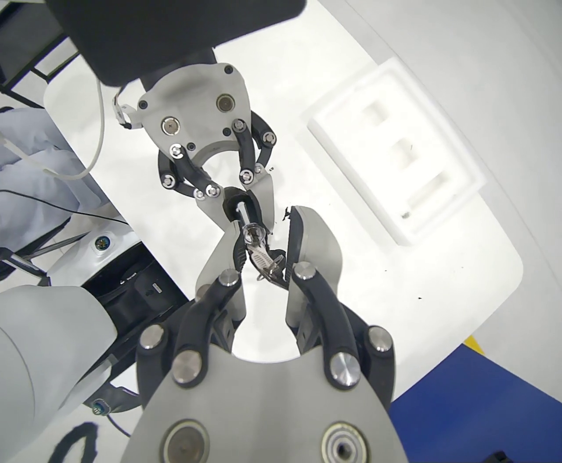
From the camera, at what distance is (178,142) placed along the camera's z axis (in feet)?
0.454

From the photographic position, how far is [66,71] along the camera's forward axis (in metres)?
0.408

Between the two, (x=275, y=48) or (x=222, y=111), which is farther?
(x=275, y=48)

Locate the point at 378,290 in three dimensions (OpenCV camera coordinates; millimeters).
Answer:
(206, 136, 414)

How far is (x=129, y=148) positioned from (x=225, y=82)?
38.5 cm

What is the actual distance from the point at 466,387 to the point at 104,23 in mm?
689

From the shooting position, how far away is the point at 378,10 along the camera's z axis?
1.018m

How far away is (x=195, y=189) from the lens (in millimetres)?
150

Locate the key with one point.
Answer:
[262,259]

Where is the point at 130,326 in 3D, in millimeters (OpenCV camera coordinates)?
(-497, 354, 696)

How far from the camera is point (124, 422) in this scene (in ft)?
3.329

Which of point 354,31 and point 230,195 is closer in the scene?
point 230,195

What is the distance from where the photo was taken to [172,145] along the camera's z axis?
0.447 feet

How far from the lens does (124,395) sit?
0.654m

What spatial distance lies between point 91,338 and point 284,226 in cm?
40.1

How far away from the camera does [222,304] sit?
3.08 inches

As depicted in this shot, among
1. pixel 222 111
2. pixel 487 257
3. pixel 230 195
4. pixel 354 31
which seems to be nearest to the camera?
pixel 222 111

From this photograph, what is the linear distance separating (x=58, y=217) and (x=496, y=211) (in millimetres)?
1829
